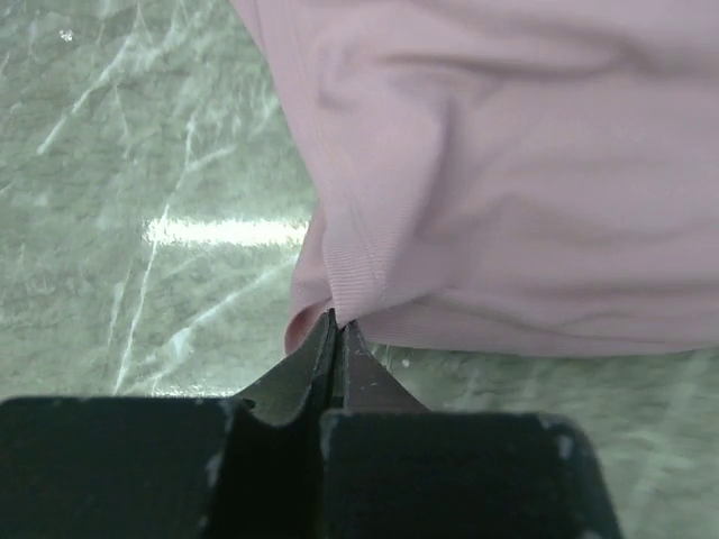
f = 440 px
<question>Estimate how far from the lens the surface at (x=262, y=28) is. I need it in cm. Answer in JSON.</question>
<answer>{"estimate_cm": 22.6}</answer>
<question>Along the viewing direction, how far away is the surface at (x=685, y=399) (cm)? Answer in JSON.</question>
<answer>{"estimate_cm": 22.7}</answer>
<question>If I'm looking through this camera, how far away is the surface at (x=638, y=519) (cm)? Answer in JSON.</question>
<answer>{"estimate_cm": 22.7}</answer>
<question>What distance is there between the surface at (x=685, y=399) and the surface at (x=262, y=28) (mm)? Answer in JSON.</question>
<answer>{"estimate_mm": 293}</answer>
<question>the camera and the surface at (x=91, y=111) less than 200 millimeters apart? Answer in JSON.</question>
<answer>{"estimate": false}</answer>
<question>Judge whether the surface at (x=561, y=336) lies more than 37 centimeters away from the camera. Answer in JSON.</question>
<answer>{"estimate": false}</answer>
